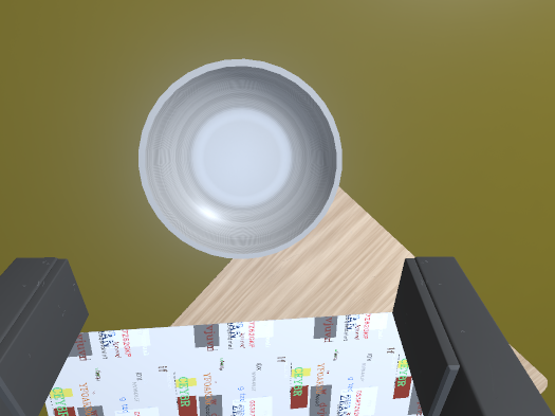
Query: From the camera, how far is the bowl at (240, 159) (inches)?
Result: 8.8 inches
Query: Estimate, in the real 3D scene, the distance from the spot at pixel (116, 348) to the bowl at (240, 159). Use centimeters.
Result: 14.6 centimeters
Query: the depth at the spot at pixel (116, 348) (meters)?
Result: 0.258 meters
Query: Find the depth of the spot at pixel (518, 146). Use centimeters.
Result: 24.7 centimeters
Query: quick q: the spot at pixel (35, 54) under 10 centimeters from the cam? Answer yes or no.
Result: No
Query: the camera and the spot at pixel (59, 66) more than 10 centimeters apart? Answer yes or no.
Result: Yes
